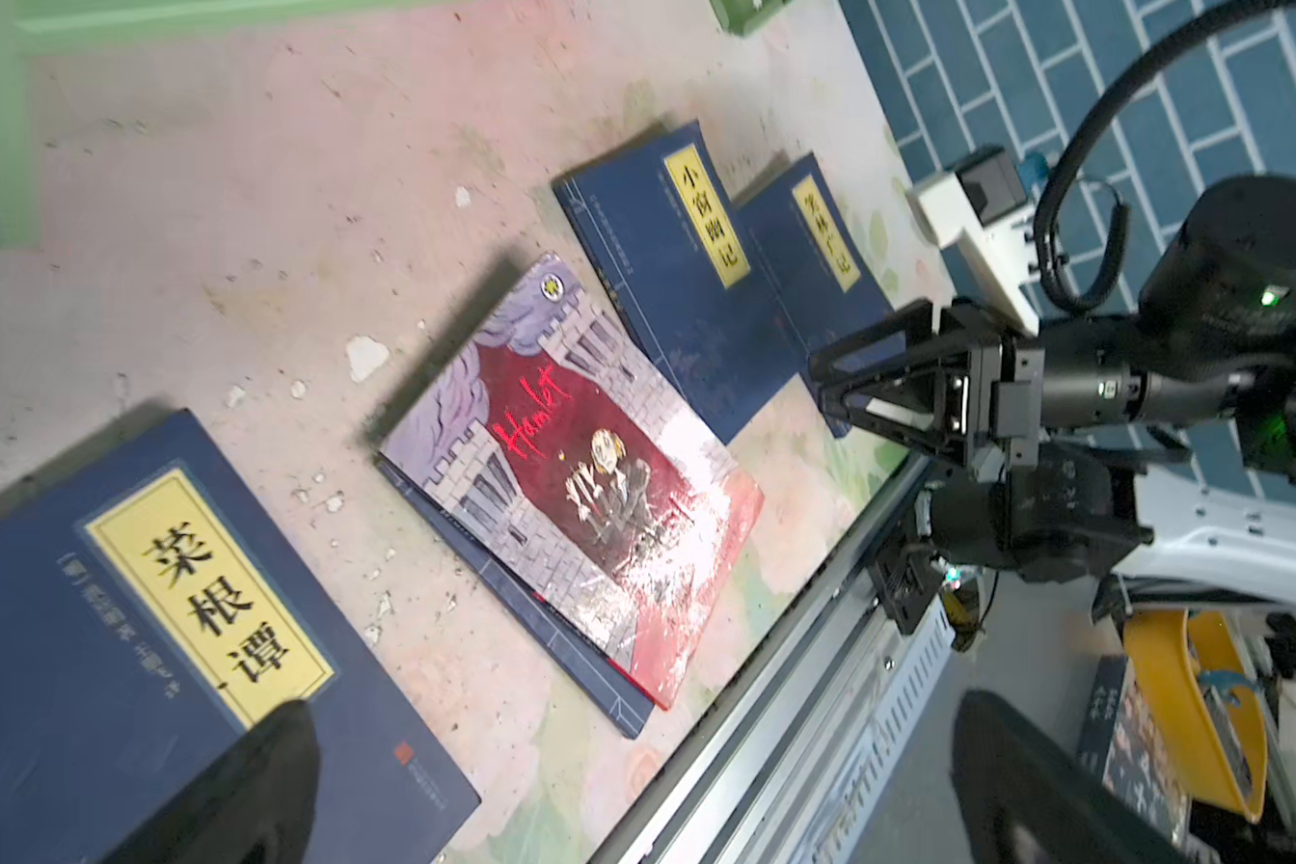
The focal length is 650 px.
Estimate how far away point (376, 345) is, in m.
0.306
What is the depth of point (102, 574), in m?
0.216
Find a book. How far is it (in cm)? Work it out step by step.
Location: (552, 442)
Edge pixels: (462, 349), (723, 584)
Span in pixels = √((723 - 462)² + (584 - 349)²) = 351 px
Actual span ≈ 19.7 cm
Depth = focal length · actual span / span in pixels = 650 · 19.7 / 351 = 36.5 cm
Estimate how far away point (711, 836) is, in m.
0.360
